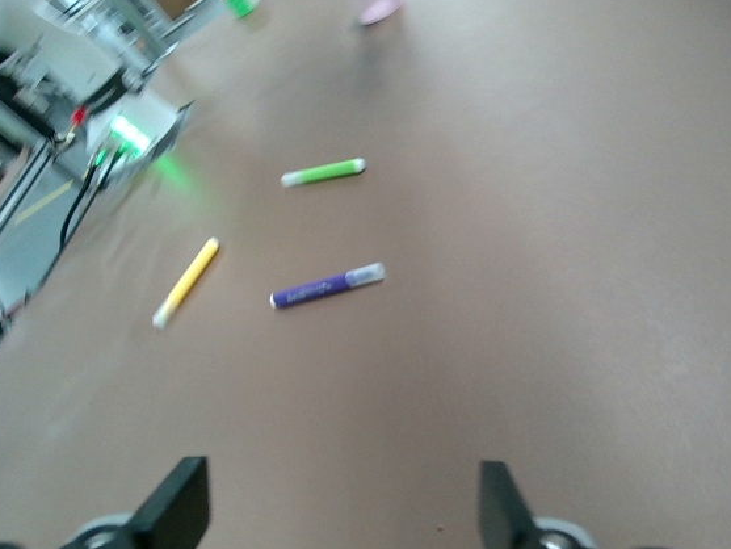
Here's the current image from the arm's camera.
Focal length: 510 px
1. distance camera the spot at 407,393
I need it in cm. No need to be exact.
39
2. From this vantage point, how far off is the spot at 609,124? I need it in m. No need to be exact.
0.45
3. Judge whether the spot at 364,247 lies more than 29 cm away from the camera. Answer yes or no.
Yes.
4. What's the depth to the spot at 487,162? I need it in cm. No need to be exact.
51
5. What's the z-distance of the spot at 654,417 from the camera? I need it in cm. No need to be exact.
28
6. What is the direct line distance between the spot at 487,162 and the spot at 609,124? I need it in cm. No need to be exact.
11
